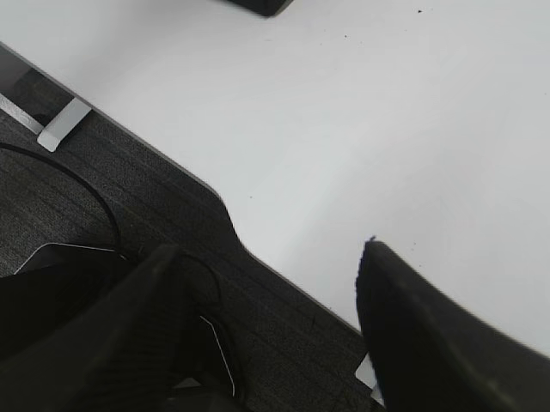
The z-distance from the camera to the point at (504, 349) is 2.8 inches.
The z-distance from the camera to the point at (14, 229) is 42.9 inches.
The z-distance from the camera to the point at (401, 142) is 13.2 inches.
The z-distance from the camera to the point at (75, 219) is 43.0 inches.
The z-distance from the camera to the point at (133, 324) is 3.2 inches.
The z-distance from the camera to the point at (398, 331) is 3.6 inches.
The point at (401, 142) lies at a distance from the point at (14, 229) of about 42.8 inches.
